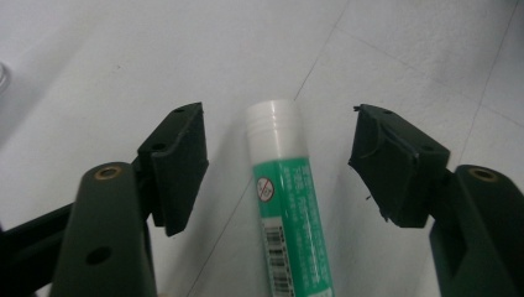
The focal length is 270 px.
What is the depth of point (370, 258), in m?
0.13
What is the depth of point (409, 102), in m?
0.15
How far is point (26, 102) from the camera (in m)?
0.13
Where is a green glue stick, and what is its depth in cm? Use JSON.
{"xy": [289, 215], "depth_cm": 10.4}
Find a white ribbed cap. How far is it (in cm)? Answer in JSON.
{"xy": [276, 131], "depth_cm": 11.0}
